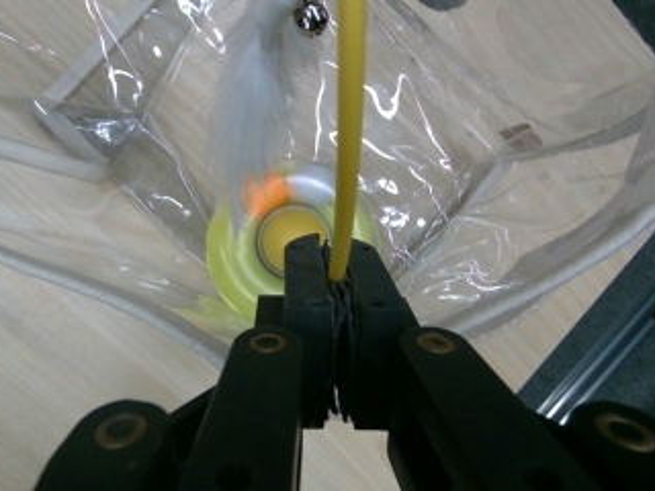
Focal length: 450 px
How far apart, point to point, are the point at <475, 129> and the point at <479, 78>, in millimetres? 36 mm
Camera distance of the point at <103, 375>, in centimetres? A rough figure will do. 27 cm
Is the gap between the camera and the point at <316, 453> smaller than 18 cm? no
